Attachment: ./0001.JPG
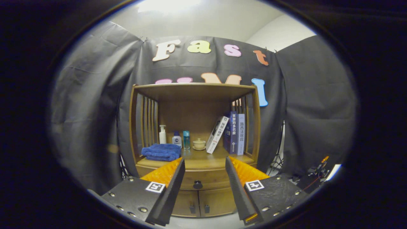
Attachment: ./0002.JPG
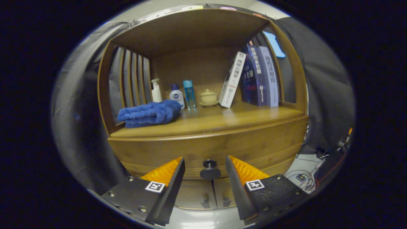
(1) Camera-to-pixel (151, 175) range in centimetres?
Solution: 8.4 cm
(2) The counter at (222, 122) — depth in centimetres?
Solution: 21.5 cm
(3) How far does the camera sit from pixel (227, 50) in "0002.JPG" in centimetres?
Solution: 44.3 cm
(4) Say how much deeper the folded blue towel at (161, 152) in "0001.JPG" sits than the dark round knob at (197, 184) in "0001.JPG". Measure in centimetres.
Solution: 8.9 cm
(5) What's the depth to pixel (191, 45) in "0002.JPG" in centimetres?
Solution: 40.0 cm
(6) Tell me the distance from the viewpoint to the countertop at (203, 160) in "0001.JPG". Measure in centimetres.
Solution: 46.1 cm
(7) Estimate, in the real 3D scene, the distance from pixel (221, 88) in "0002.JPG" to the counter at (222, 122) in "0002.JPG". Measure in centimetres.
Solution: 35.1 cm
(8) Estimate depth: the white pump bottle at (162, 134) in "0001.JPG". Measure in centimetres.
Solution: 63.0 cm
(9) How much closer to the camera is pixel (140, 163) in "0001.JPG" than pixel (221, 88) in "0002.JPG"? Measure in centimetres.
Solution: 15.8 cm
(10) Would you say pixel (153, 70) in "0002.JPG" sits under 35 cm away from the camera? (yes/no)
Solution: no
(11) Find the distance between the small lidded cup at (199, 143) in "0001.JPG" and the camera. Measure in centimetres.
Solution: 61.7 cm
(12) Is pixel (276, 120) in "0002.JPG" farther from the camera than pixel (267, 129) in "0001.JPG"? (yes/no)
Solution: no
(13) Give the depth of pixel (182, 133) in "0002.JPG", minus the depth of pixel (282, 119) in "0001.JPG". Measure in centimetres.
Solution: -70.2 cm
